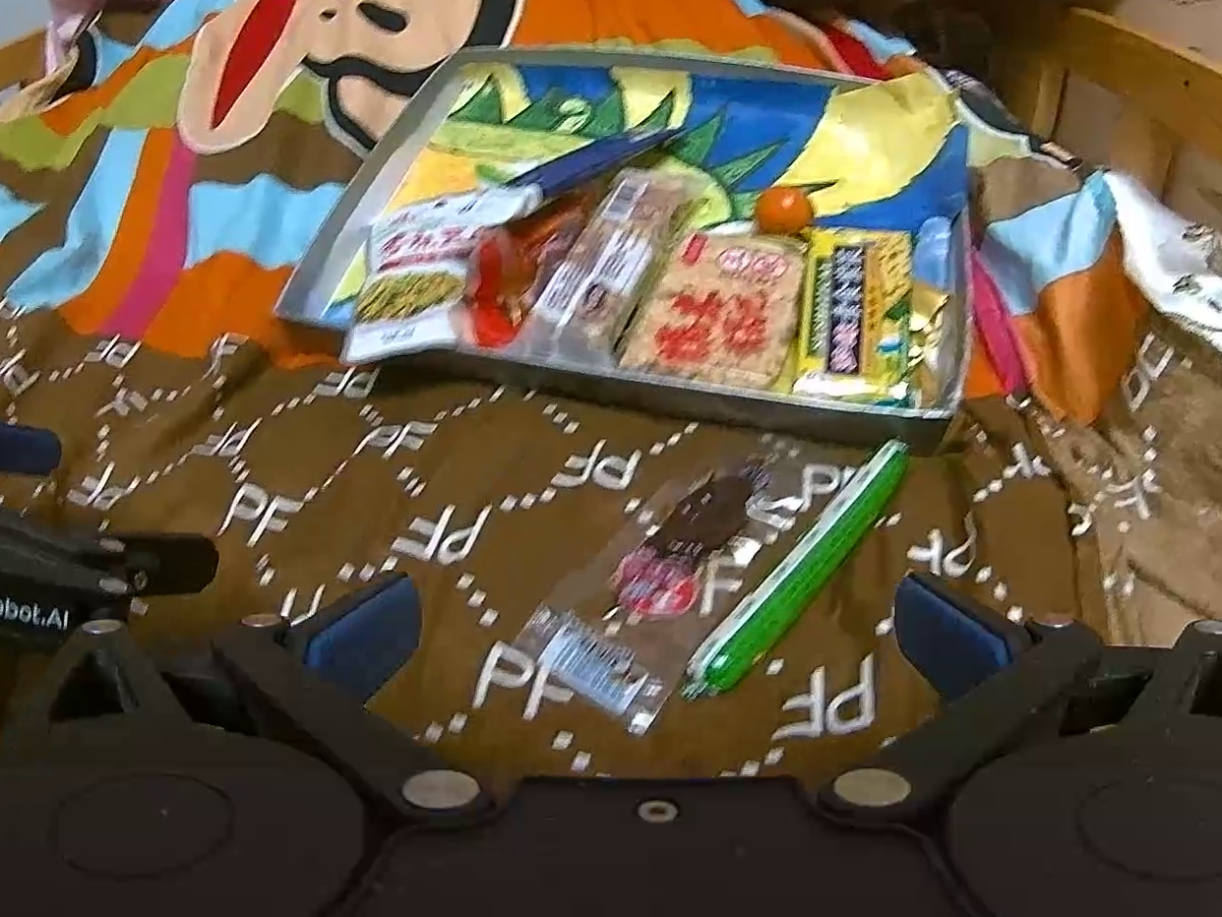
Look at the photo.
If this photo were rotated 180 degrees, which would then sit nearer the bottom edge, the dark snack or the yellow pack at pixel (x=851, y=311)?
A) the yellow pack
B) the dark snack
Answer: A
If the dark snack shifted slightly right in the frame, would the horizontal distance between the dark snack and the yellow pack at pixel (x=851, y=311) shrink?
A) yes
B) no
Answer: A
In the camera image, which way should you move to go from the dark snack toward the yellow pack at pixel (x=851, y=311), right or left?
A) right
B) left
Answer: A
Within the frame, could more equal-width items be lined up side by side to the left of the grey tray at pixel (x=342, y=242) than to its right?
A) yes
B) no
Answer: B
